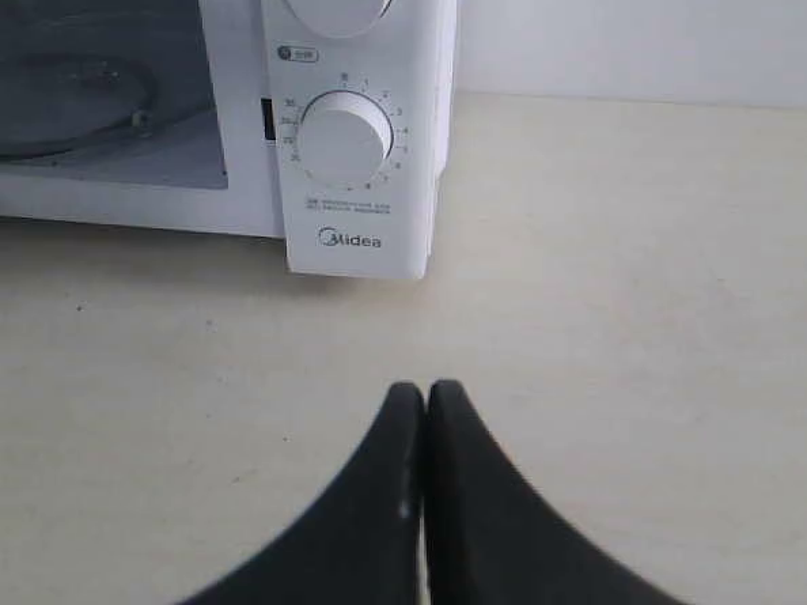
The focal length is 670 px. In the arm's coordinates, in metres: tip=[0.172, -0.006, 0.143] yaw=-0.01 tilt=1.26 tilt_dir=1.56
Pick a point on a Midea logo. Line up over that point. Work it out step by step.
Midea logo: pixel (349, 241)
Spot straight below the gripper: below the picture
Error right in the picture ≈ -0.040 m
Error up in the picture ≈ 0.221 m
Picture right, in the arm's axes = (cos(yaw), sin(yaw)) = (cos(-0.01), sin(-0.01)) = (1.000, -0.010)
Picture up, in the arm's axes = (-sin(yaw), cos(yaw)) = (0.010, 1.000)
Move = error right * picture right + error up * picture up = -0.040 * (1.000, -0.010) + 0.221 * (0.010, 1.000) = (-0.038, 0.221) m
Target = tip + move = (0.172, -0.006) + (-0.038, 0.221) = (0.134, 0.215) m
Distance to move = sqrt((-0.038)^2 + 0.221^2) = 0.224 m
Already lined up (within 0.02 m)? 0.224 >= 0.02, so no
